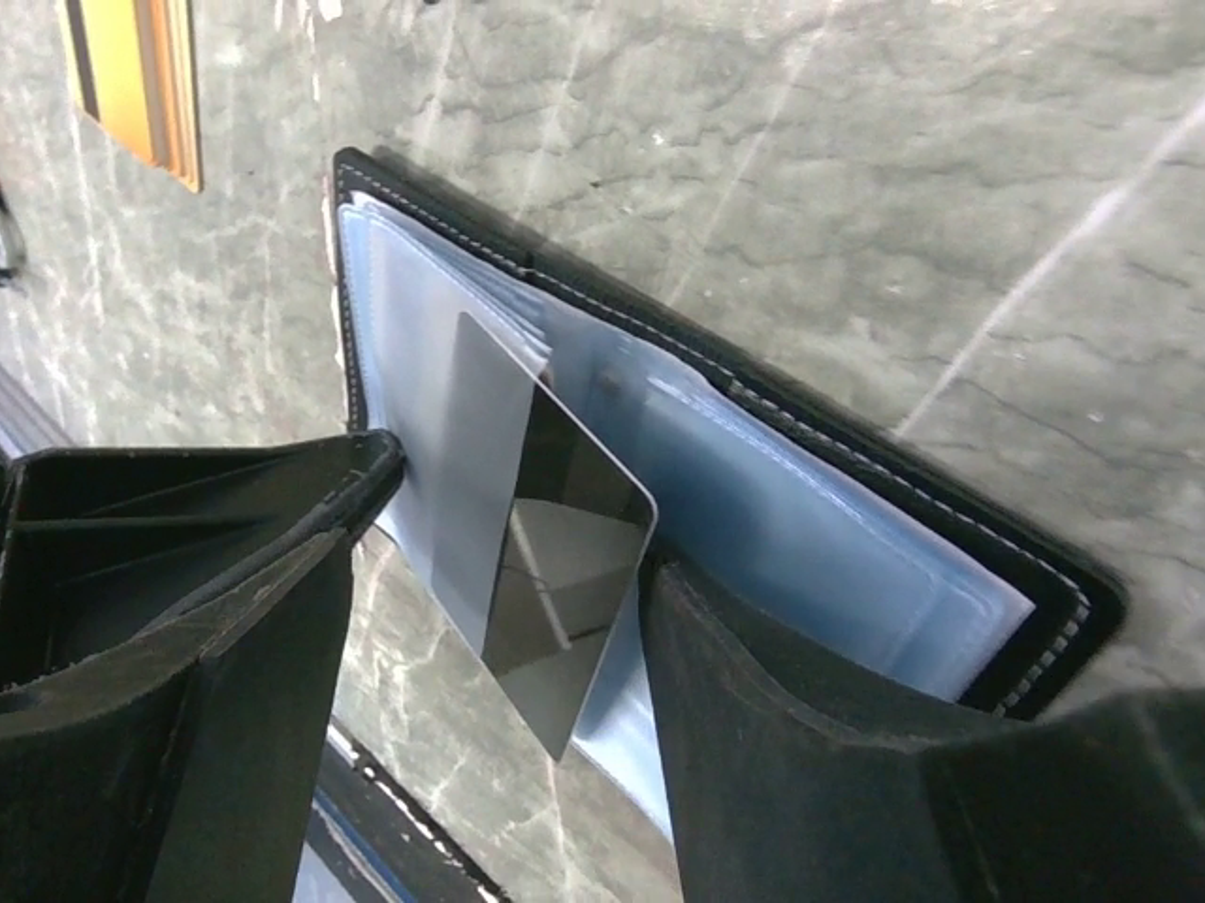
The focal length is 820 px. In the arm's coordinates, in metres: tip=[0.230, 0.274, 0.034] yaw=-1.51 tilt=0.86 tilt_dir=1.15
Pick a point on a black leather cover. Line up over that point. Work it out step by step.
Black leather cover: at (1070, 587)
Where the gripper would land: (536, 524)
Gap right in the image: about 0.082 m
Gap up in the image: about 0.025 m, after correcting for the viewing angle (in raw pixels, the point is below the landing spot)
Image right, in the arm's axes = (cos(yaw), sin(yaw)) = (cos(-1.51), sin(-1.51)) = (0.061, -0.998)
Image up, in the arm's axes = (-sin(yaw), cos(yaw)) = (0.998, 0.061)
Move = gap right * image right + gap up * image up = 0.082 * (0.061, -0.998) + 0.025 * (0.998, 0.061) = (0.030, -0.080) m
Goal = tip + move = (0.230, 0.274) + (0.030, -0.080) = (0.260, 0.194) m
Length of the move = sqrt(0.030^2 + (-0.080)^2) = 0.085 m
Lined up before moving (within 0.02 m)? 0.085 >= 0.02, so no
